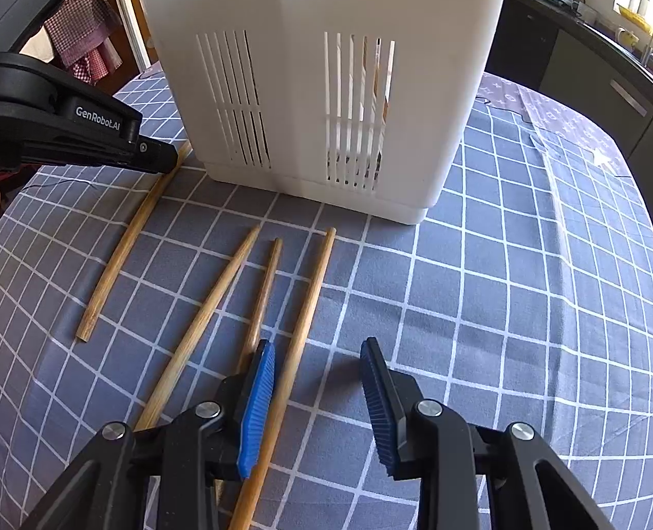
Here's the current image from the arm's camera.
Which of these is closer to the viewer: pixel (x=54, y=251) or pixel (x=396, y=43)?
pixel (x=396, y=43)
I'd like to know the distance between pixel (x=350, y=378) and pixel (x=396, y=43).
around 12.5 cm
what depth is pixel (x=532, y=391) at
around 11.6 cm
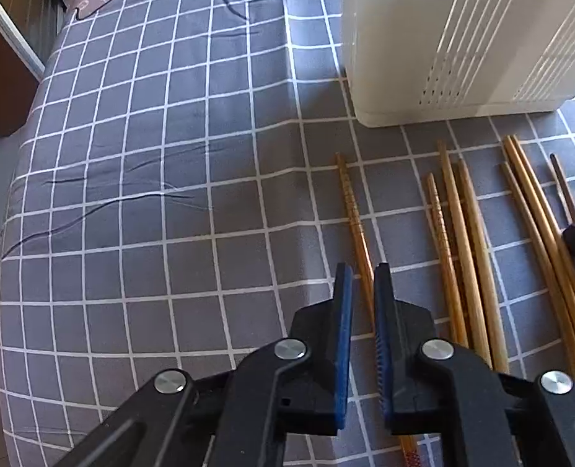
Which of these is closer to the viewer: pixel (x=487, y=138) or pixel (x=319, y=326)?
pixel (x=319, y=326)
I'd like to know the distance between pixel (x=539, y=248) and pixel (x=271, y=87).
around 16.9 cm
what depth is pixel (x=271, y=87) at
around 20.4 cm
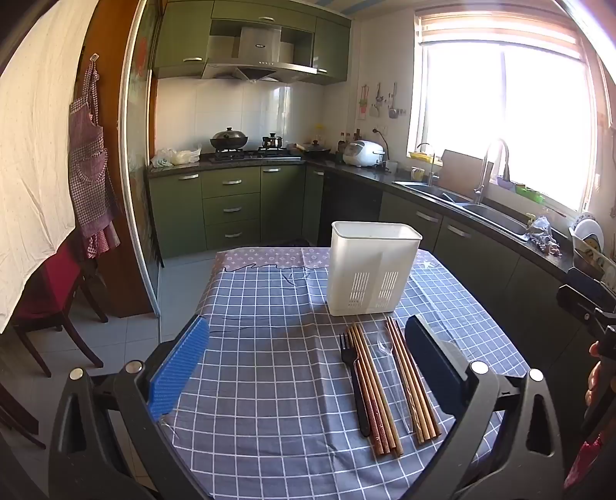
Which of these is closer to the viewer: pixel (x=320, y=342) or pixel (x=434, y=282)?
pixel (x=320, y=342)
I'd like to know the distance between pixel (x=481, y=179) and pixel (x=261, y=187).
around 157.7 cm
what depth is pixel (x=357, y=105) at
around 191.1 cm
